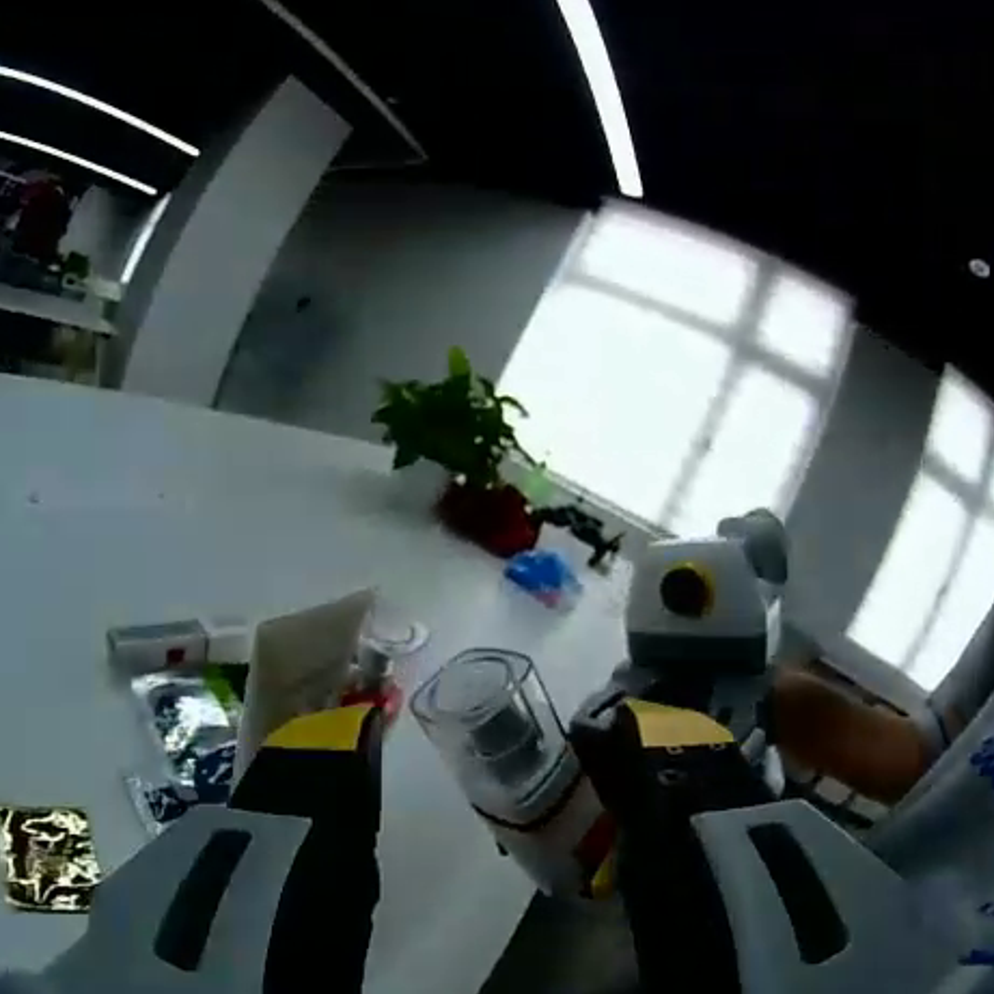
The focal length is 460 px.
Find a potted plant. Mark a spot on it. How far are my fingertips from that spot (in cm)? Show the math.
Where the fingertips would meet: at (475, 691), depth ≈ 12.4 cm
Potted plant: at (447, 423), depth ≈ 101.7 cm
Ahead = object depth − fingertip depth = 101.7 − 12.4 = 89.3 cm
Right of the fingertips ≈ -8.2 cm
Down from the fingertips ≈ -25.6 cm
Distance = √(ahead² + right² + down²) = √(89.3² + (-8.2)² + (-25.6)²) = 93.3 cm
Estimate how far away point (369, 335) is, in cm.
259.8
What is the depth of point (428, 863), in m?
0.23
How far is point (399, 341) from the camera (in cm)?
254.1
